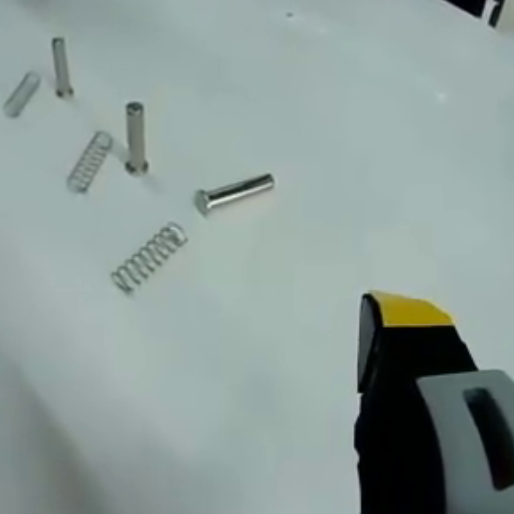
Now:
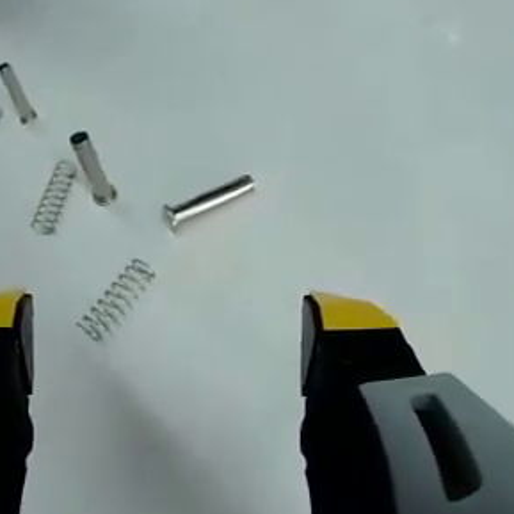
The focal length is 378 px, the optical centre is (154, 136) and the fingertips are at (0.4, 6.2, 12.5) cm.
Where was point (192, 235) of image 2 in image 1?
[219, 218]
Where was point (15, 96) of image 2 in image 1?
[58, 69]
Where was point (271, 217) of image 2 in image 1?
[286, 215]
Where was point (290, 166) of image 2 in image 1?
[303, 175]
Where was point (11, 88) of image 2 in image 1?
[58, 60]
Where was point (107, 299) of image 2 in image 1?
[141, 255]
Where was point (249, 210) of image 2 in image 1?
[268, 205]
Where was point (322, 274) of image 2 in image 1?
[338, 272]
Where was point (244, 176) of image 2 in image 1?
[266, 175]
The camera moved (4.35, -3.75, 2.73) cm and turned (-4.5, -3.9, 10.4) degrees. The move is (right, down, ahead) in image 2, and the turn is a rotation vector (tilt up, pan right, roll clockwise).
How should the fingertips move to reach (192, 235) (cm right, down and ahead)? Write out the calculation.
In image 1: (219, 218)
Lens distortion: small
Corrected for the turn = (219, 218) rotated by (4.5, 3.9, -10.4) degrees = (256, 173)
Parallax in x = 256 - 192 = 64 px
Pixels from centre = 256 - 154 = 102 px
Depth = (focal length × move right - pixels from centre × move ahead) / parallax = (378 × 4.35 - 102 × 2.73) / 64 = (1644.3 - 278.46) / 64 = 1365.84 / 64 = 21.3 cm
Right of the camera ≈ 2.2 cm
Down from the camera ≈ 5.8 cm
From the fingertips = (right, down, depth) - fingertips = (2.2, 5.8, 21.3) - (0.4, 6.2, 12.5) = (1.8, -0.4, 8.8) cm
Would closing now pinch that exact spot? no
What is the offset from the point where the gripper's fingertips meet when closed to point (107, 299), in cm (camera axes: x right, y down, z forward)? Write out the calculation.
In image 1: (141, 255)
Lens distortion: significant, but it mostly cancels in the depth
Corrected for the turn = (141, 255) rotated by (4.5, 3.9, -10.4) degrees = (185, 221)
Parallax in x = 185 - 107 = 78 px
Pixels from centre = 185 - 154 = 31 px
Depth = (focal length × move right - pixels from centre × move ahead) / parallax = (378 × 4.35 - 31 × 2.73) / 78 = (1644.3 - 84.63) / 78 = 1559.67 / 78 = 20.0 cm
Right of the camera ≈ -2.7 cm
Down from the camera ≈ 9.4 cm
From the fingertips = (right, down, depth) - fingertips = (-2.7, 9.4, 20.0) - (0.4, 6.2, 12.5) = (-3.1, 3.2, 7.5) cm
Would closing now pinch that exact spot? no
